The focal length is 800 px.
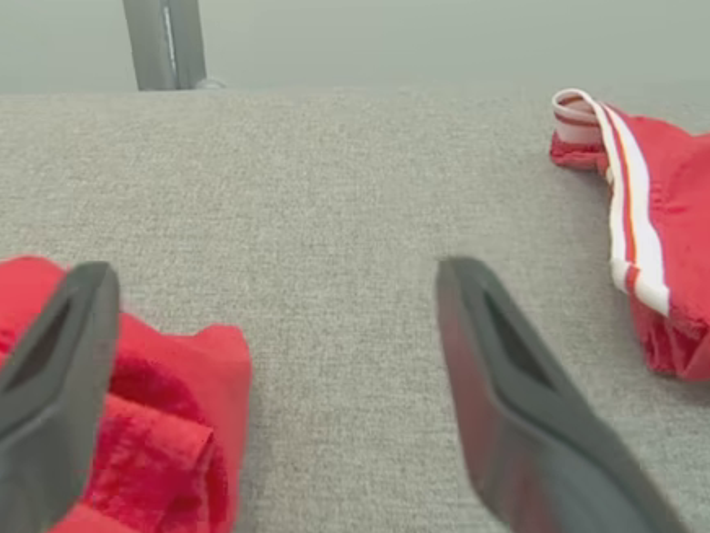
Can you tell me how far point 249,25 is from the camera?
68.6 cm

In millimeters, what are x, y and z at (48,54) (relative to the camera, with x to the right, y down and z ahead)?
(-277, -192, 691)

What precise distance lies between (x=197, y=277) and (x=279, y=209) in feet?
0.18

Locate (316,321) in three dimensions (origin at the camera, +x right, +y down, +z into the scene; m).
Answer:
(-0.014, 0.019, 0.283)

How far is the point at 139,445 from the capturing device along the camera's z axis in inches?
7.06

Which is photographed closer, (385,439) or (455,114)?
(385,439)

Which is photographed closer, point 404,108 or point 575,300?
point 575,300

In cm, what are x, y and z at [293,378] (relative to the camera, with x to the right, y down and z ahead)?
(-2.0, 3.6, 26.1)

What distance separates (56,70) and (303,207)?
467mm

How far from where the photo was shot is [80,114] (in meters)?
0.41

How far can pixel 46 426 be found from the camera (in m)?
0.08

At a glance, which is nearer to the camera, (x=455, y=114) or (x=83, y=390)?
(x=83, y=390)

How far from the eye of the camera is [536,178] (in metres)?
0.36

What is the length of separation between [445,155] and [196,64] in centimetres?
39.5

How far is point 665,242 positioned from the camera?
0.953ft

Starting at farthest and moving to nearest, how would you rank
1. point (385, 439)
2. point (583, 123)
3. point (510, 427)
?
point (583, 123) > point (385, 439) > point (510, 427)

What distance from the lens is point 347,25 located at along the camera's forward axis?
69.0 cm

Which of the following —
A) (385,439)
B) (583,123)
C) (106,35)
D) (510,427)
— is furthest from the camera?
(106,35)

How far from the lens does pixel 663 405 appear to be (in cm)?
26.1

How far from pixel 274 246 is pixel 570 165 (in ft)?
0.47

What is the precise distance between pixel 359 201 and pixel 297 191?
28 mm

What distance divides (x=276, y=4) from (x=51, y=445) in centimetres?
64.4

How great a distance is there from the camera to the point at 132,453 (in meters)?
0.18
